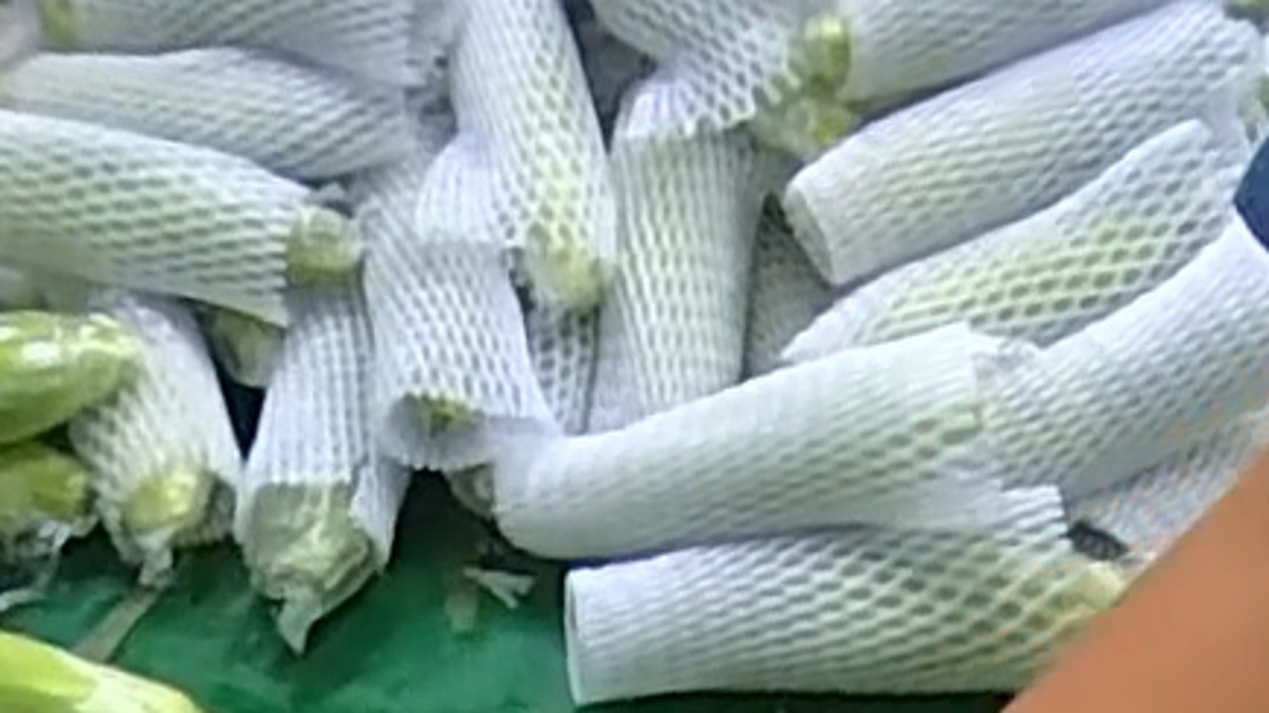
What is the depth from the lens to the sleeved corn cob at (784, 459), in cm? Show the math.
Opposite edges: (493, 470), (990, 424)
Physical size parallel to the image plane ≈ 21.3 cm
Size in pixels = √((990 − 493)² + (470 − 424)²) = 499 px
Focal length ≈ 1770 px
Distance = focal length × physical size / size in pixels = 1770 × 21.3 / 499 = 75.6 cm
